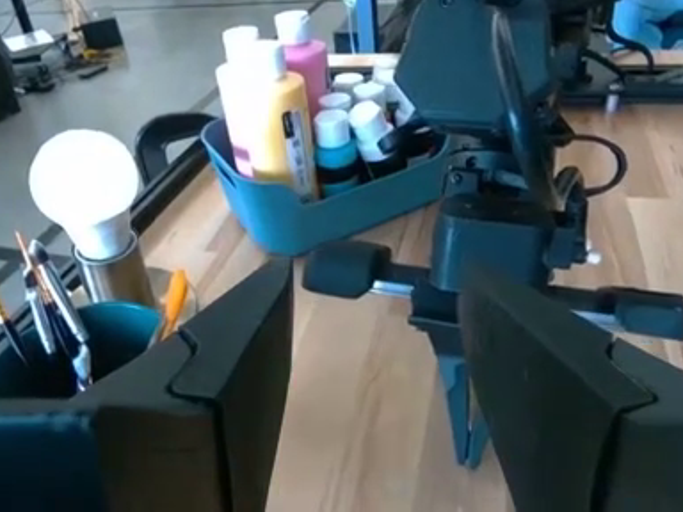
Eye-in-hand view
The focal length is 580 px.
In terms of the image's left and right, which way does the dark cup at 121,324 go to reach the grey-blue bin at 287,224?
a) left
b) right
b

Suppose the grey-blue bin at 287,224 doesn't move. Would the dark cup at 121,324 have to travel farther from the camera or closer to the camera to reach it?
a) farther
b) closer
a

The dark cup at 121,324 is the goal: which vertical direction on screen gets the grey-blue bin at 287,224 there?
a) up
b) down
b

